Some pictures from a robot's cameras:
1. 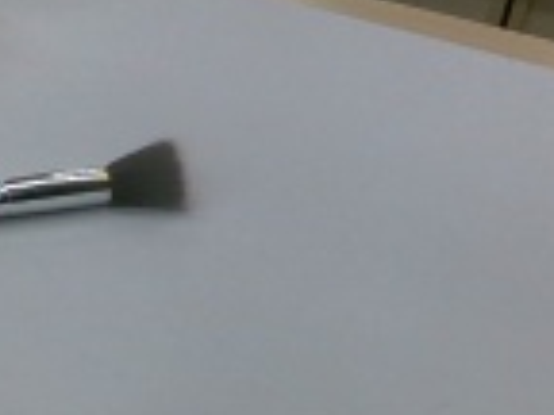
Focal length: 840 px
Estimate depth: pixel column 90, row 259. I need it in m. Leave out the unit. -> 0.273
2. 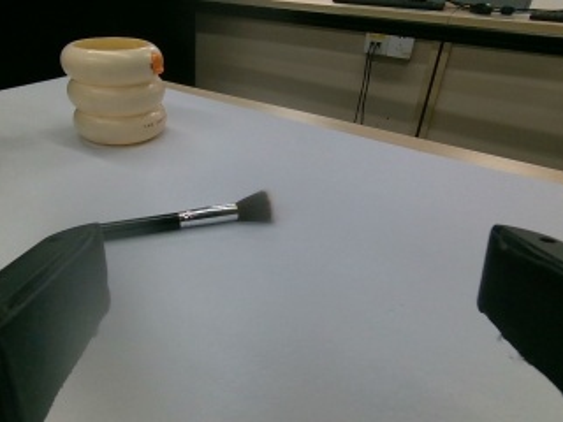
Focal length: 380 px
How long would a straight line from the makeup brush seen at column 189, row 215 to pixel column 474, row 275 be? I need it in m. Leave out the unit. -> 0.207
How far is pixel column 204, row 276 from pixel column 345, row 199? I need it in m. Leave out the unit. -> 0.156
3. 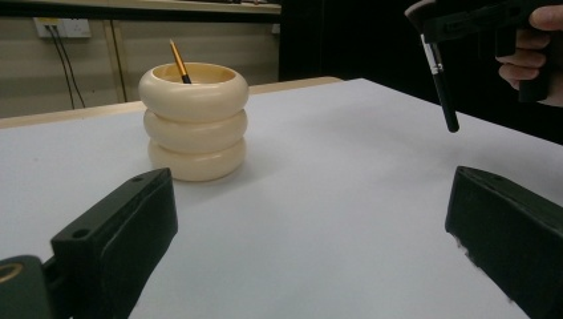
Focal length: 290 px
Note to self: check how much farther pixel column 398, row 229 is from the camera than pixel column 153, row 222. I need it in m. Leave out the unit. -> 0.190
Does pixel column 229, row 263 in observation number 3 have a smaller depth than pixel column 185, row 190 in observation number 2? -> Yes
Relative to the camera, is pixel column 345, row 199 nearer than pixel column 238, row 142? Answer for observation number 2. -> Yes
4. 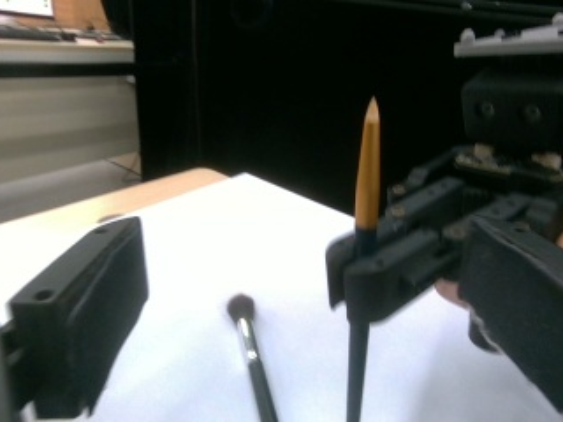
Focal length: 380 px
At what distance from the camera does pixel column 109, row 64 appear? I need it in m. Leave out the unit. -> 1.176
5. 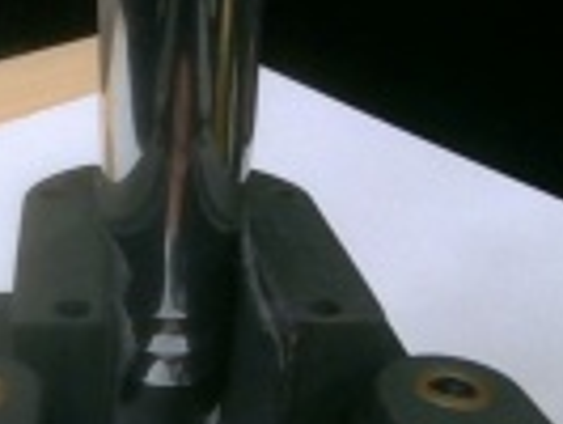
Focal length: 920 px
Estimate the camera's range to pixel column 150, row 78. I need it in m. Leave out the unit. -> 0.072
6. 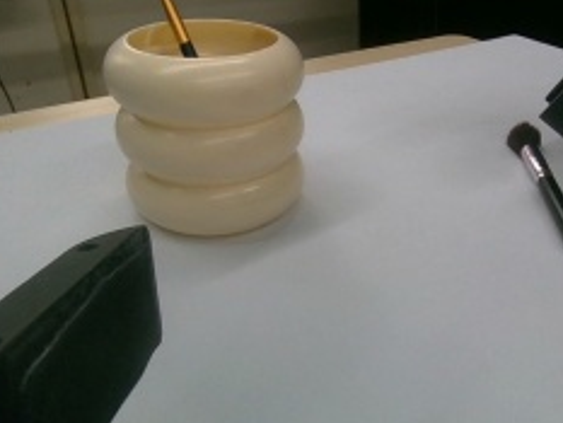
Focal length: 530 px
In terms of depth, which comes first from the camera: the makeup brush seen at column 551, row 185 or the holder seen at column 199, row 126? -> holder
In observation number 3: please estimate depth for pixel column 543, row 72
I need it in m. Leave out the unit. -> 0.297
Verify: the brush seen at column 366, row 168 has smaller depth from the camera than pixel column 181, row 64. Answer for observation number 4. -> Yes
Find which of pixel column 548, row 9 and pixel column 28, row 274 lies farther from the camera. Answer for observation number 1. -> pixel column 548, row 9
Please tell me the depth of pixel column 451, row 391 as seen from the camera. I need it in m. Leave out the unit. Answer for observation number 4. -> 0.317
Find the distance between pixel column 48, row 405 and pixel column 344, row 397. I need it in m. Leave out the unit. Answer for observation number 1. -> 0.081
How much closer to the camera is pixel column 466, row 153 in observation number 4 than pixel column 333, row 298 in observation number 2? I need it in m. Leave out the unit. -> 0.043
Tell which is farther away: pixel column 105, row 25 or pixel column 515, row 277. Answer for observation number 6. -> pixel column 105, row 25
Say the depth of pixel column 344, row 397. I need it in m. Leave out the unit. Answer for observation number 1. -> 0.238
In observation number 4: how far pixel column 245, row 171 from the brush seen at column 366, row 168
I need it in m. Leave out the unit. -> 1.370
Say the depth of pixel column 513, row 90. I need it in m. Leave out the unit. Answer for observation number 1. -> 0.431
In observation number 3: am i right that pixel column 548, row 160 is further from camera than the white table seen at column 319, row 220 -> Yes
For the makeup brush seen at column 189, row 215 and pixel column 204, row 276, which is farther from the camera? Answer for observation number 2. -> makeup brush seen at column 189, row 215
